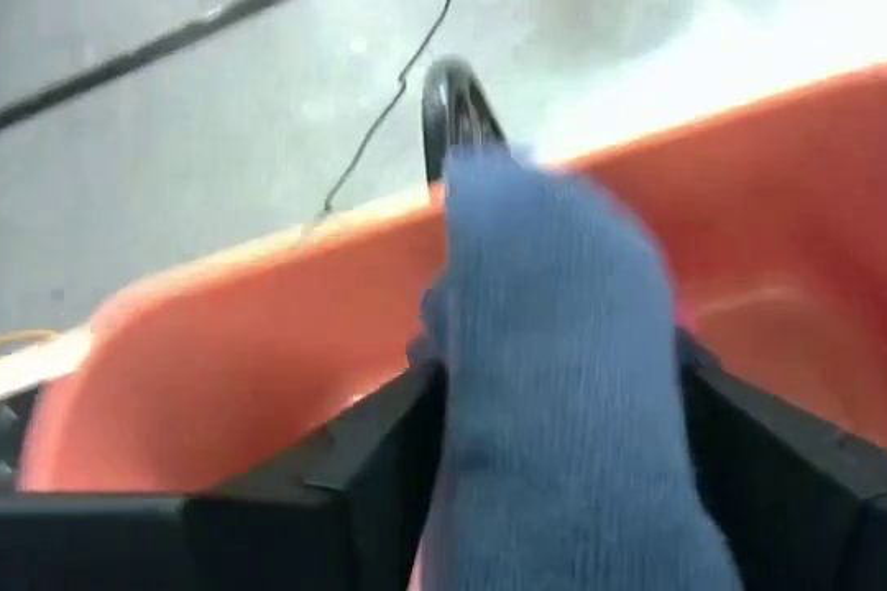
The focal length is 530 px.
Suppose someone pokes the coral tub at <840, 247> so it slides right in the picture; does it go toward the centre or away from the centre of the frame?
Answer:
away from the centre
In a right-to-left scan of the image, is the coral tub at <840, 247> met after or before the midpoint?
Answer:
before
